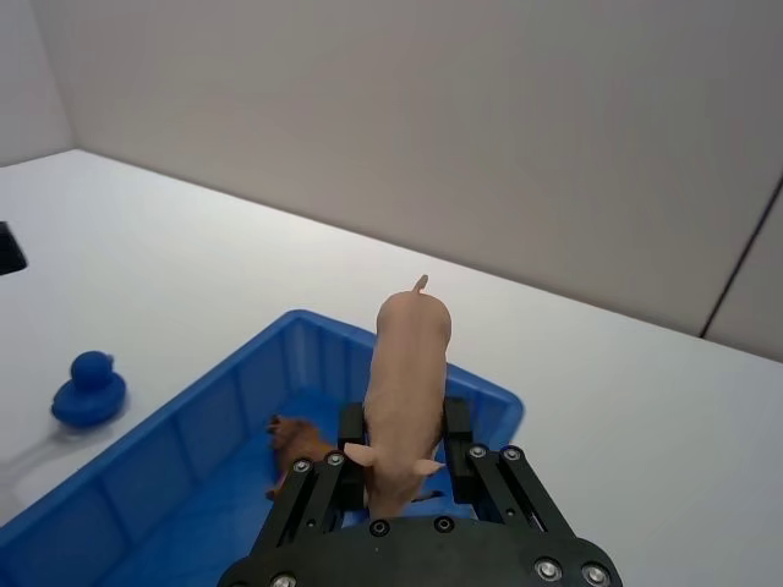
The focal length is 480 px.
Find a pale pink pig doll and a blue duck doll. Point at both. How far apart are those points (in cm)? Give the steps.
Pale pink pig doll: pixel (409, 366), depth: about 16.8 cm
Blue duck doll: pixel (89, 389), depth: about 34.2 cm
Gap in the image plane: about 22.5 cm
Depth gap = 34.2 - 16.8 = 17.4 cm
Straight-line distance = sqrt(gap in the image plane^2 + depth gap^2) = sqrt(22.5^2 + 17.4^2) = 28.4 cm
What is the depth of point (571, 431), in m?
0.366
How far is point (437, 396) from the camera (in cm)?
16.7
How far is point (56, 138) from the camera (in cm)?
77.6
